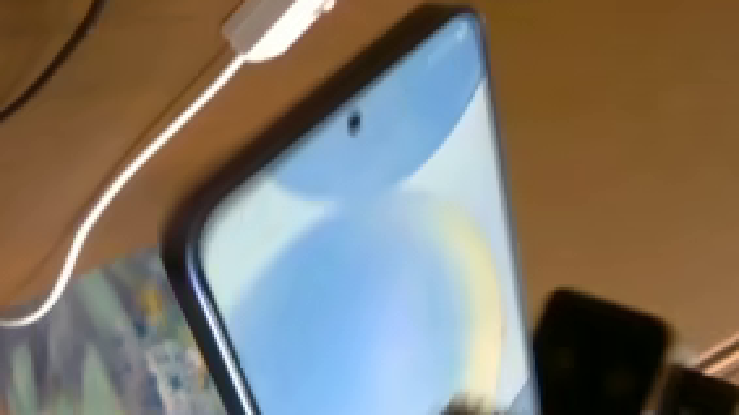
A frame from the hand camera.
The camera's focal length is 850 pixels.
Find the distance between point x=648, y=270 and point x=126, y=403. Report lengths in m.
approximately 0.675 m

how far behind point x=32, y=163, depth-wise, is point x=544, y=103 (m)?
approximately 0.374 m

Which is nearer to us in this shot, point x=87, y=212 or point x=160, y=392?
point x=87, y=212

How far does point x=126, y=403 lie from the point of view of this shot (m)?
approximately 1.112 m

Point x=648, y=270 is how far from the camera (m)?
approximately 0.828 m

distance camera point x=722, y=322
Report lengths in m.
approximately 0.819 m

